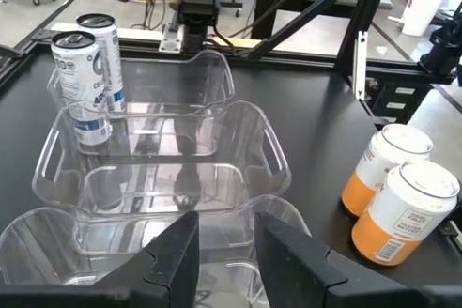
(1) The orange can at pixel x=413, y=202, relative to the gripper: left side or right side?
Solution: right
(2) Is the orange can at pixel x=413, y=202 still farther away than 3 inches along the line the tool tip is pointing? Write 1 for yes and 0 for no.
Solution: 1
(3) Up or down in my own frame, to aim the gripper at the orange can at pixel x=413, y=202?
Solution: down
